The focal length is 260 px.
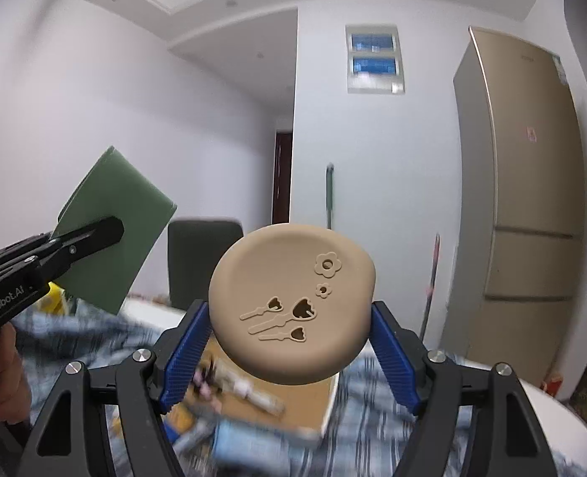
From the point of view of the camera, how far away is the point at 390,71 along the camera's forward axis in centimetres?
117.3

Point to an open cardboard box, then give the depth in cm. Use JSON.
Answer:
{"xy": [288, 400], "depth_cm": 29.4}

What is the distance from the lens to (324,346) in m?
0.099

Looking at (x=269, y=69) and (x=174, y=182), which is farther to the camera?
(x=269, y=69)

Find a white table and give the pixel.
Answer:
(556, 426)

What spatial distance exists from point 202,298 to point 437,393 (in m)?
1.209

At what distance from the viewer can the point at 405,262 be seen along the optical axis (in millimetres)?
1292

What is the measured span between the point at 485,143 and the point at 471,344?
30.83 inches

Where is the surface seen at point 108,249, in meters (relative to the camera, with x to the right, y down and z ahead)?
(-0.126, 0.008, 0.144)

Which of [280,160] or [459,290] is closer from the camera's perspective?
[459,290]

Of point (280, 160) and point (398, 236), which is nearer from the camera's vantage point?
point (398, 236)

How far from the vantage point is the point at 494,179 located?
70.3 cm

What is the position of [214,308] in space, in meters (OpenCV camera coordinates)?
(-0.036, 0.032, 0.110)

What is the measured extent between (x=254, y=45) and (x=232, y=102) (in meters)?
1.094

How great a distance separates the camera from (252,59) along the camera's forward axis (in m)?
2.171

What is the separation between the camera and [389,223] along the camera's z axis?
51.20 inches

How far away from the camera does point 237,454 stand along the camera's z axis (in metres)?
0.163

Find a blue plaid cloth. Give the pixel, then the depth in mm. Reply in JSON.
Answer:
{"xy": [371, 438], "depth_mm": 224}

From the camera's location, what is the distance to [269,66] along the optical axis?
2.348 m

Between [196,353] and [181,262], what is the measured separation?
3.601ft
